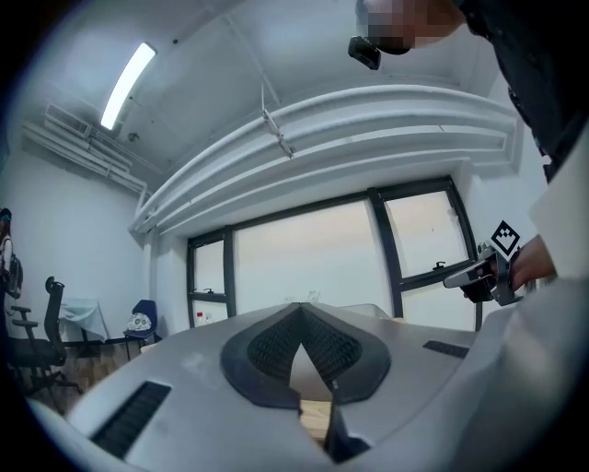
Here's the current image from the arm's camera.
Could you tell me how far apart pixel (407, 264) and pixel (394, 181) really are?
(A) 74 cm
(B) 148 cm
A
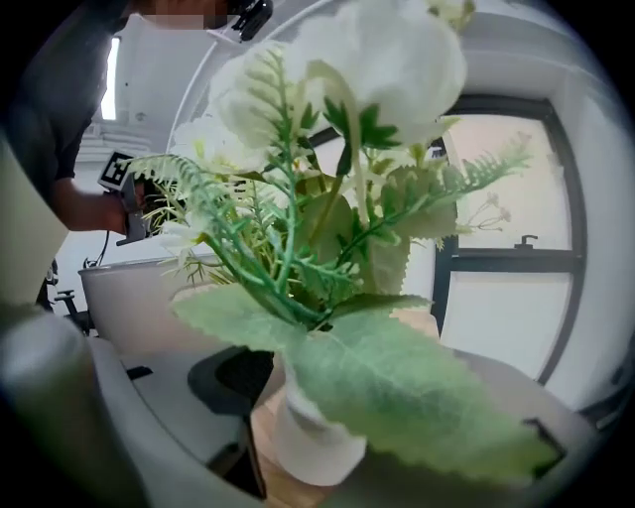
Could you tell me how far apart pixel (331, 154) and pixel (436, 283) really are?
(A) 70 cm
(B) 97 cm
B
